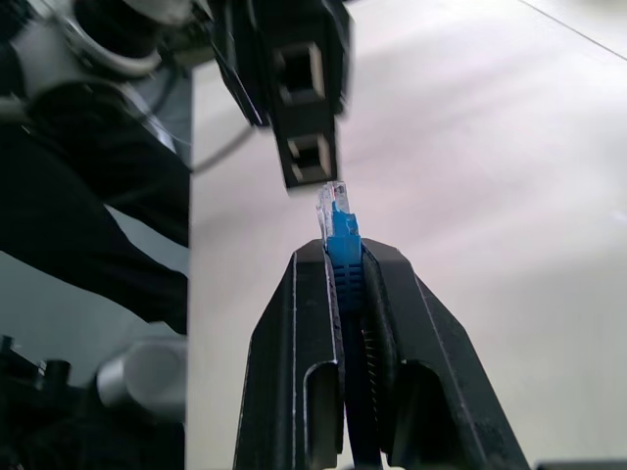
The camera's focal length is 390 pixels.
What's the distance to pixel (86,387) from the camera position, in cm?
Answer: I'd estimate 45.2 cm.
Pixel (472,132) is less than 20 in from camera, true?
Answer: Yes.
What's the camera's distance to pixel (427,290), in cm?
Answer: Maybe 7.3 cm.
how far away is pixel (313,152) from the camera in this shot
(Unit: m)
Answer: 0.126 m from the camera.
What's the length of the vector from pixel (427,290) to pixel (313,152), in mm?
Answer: I'd say 68 mm.
